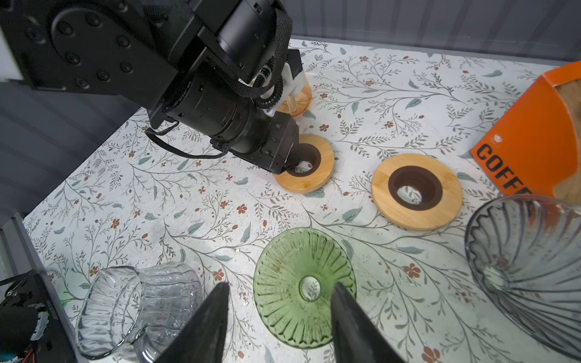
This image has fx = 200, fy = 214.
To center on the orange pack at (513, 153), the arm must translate right.
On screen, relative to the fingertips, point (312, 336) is lower.
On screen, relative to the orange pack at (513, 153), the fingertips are lower.
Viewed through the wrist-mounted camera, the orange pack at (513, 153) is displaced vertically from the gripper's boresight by 0.006 m up.
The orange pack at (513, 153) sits 0.231 m from the camera.
